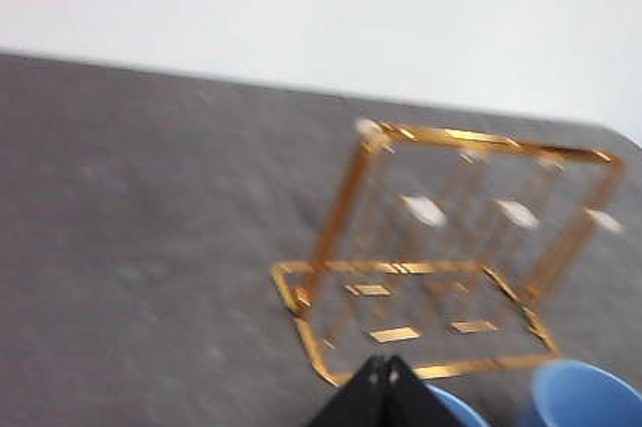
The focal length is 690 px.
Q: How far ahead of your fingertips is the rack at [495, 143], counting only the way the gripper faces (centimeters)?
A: Depth-wise, along the approach, the rack at [495, 143] lies in front of the fingers by 36.9cm.
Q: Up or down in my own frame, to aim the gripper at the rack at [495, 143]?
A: In the gripper frame, the vertical direction toward the rack at [495, 143] is down.
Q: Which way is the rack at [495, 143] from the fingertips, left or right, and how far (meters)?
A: The sideways correction needed to align the end effector with the rack at [495, 143] is 0.080m to the right.
